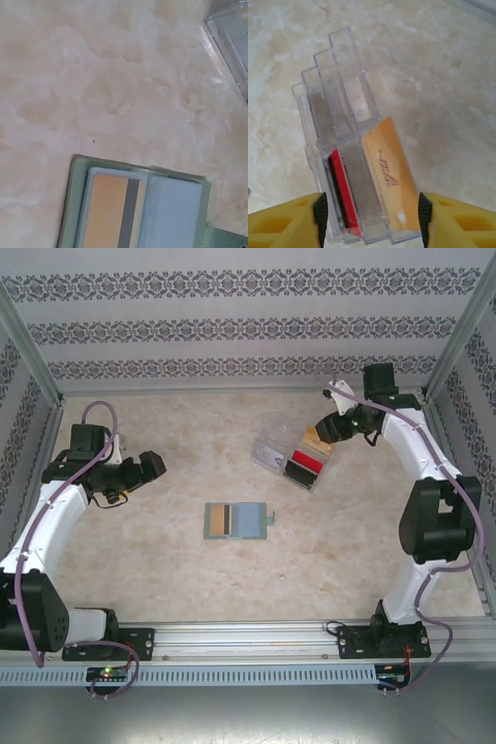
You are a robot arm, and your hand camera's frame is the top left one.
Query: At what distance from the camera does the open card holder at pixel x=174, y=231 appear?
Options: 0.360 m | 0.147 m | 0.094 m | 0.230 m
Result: 0.360 m
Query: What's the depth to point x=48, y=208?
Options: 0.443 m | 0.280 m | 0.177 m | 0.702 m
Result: 0.280 m
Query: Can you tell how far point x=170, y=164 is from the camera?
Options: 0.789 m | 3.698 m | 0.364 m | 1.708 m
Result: 0.364 m
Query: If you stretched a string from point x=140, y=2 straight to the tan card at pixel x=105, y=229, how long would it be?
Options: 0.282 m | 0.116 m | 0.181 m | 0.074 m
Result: 0.181 m
